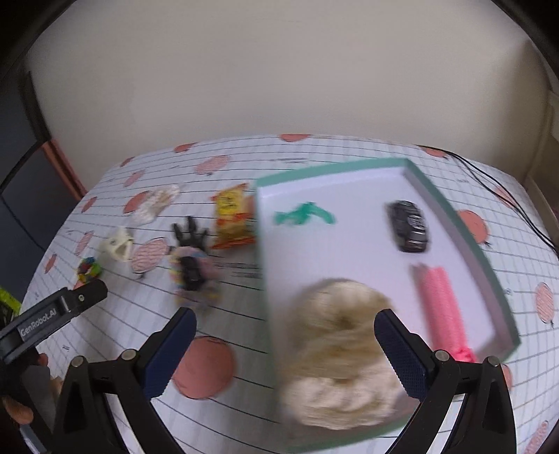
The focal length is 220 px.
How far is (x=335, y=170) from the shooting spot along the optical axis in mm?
273

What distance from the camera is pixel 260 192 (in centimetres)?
27.9

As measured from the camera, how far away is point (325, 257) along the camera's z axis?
0.215 metres

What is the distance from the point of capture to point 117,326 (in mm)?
198

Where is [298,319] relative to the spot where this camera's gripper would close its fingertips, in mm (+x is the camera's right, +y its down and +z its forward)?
(11, 21, 32)

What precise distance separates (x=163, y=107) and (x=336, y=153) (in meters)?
0.510

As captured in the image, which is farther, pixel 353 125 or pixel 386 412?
pixel 353 125

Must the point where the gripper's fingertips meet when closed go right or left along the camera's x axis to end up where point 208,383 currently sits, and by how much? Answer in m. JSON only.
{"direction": "left", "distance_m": 0.068}

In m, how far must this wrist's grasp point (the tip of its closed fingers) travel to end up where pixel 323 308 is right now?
0.042

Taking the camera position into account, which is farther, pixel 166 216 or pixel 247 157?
pixel 247 157

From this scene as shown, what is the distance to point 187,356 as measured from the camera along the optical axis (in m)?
0.173

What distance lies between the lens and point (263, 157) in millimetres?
364

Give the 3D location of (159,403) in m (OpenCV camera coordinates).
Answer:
(-0.120, 0.153, 0.142)

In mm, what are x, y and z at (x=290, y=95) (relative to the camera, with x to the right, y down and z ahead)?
(16, -321, 378)

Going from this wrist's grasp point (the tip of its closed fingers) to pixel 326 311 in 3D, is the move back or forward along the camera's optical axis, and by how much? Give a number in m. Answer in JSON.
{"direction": "forward", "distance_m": 0.026}

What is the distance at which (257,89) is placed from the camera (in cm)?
38.0

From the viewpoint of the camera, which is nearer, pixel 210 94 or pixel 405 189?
pixel 405 189

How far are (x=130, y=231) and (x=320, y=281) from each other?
323 mm

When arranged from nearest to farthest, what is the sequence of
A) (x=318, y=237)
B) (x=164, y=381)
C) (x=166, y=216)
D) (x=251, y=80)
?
1. (x=164, y=381)
2. (x=318, y=237)
3. (x=166, y=216)
4. (x=251, y=80)

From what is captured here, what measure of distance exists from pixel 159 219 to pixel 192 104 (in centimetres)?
34.9

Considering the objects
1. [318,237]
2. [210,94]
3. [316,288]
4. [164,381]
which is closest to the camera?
[164,381]

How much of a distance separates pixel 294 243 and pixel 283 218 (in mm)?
30

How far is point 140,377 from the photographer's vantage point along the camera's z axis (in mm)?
53

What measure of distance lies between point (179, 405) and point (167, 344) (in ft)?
0.451

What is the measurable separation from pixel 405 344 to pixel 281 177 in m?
0.245

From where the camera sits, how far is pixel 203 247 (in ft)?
0.747

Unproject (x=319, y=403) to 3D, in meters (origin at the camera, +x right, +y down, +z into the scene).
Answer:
(0.026, 0.113, 0.123)
